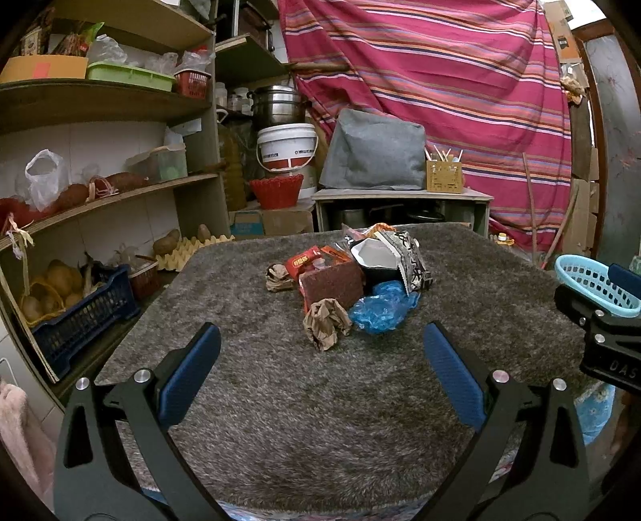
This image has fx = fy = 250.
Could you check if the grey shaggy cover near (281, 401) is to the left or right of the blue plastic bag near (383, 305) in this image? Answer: left
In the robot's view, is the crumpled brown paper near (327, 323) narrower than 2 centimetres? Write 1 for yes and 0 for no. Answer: 0
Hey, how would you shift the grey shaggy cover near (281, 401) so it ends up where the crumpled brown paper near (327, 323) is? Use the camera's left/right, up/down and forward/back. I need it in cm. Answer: 4.3 centimetres to the right, 6.0 centimetres up and 6.6 centimetres forward
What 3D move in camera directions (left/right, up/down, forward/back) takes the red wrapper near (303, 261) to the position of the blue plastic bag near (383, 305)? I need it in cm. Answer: 8.5 centimetres to the right, 4.2 centimetres down and 8.1 centimetres back
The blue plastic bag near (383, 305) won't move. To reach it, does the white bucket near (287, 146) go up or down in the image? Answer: down
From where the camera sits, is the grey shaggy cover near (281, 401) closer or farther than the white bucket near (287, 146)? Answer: closer
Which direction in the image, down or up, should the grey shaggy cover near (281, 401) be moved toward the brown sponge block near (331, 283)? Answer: up
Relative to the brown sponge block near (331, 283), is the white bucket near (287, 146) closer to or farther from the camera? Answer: farther
